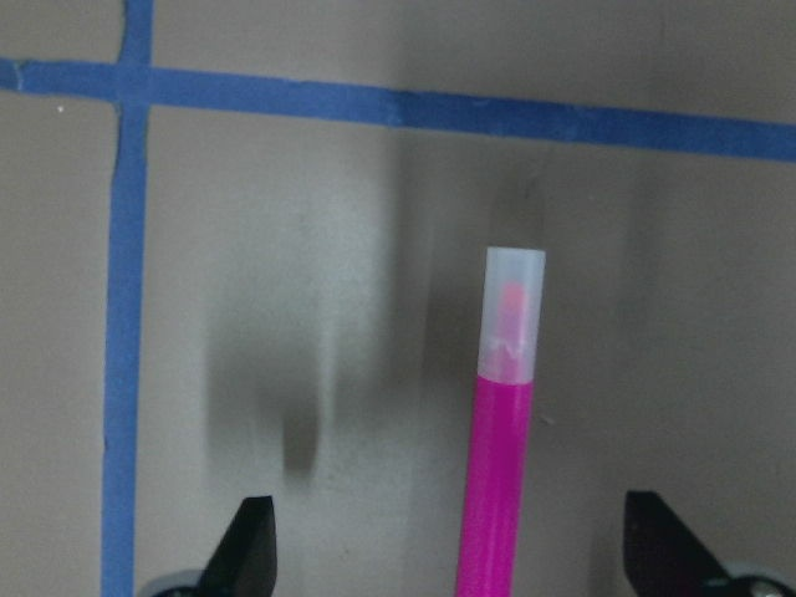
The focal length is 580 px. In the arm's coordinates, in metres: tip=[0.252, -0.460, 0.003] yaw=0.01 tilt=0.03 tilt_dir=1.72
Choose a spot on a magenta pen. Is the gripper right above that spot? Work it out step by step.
Magenta pen: at (498, 473)
Going straight down, the gripper lands at: (443, 492)
Error right in the picture ≈ 0.015 m
Error up in the picture ≈ 0.010 m
Picture right, in the arm's axes = (cos(yaw), sin(yaw)) = (cos(0.01), sin(0.01)) = (1.000, 0.010)
Picture up, in the arm's axes = (-sin(yaw), cos(yaw)) = (-0.010, 1.000)
Move = error right × picture right + error up × picture up = 0.015 × (1.000, 0.010) + 0.010 × (-0.010, 1.000) = (0.015, 0.010) m
Goal = tip + move = (0.252, -0.460) + (0.015, 0.010) = (0.267, -0.450) m
Distance to move = √(0.015² + 0.010²) = 0.018 m
Lined up (within 0.02 m)? 0.018 < 0.02, so yes
